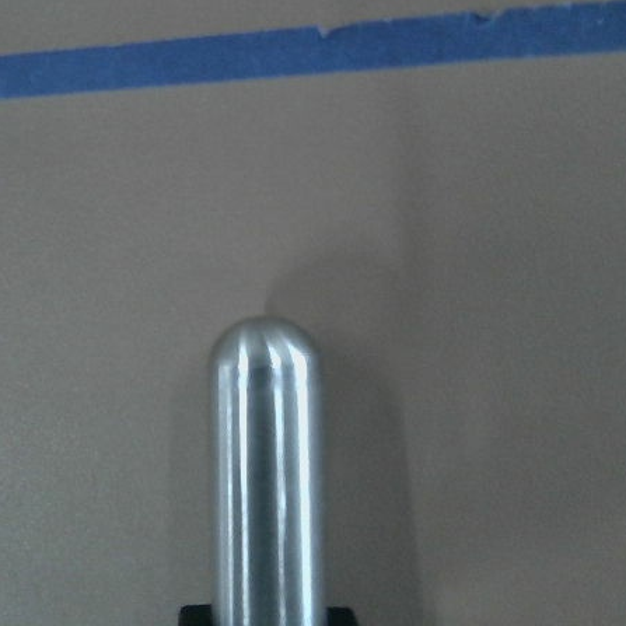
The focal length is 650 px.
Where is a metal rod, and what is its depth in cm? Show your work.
Position in the image: (263, 486)
Opposite edges: (216, 471), (321, 471)
Size in the image = 321 − 216 = 105 px
Real size ≈ 2.3 cm
Depth = focal length × real size / size in the image = 650 × 2.3 / 105 = 14.2 cm
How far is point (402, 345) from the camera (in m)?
0.147
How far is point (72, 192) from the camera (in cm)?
15.4
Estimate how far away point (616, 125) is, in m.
0.131
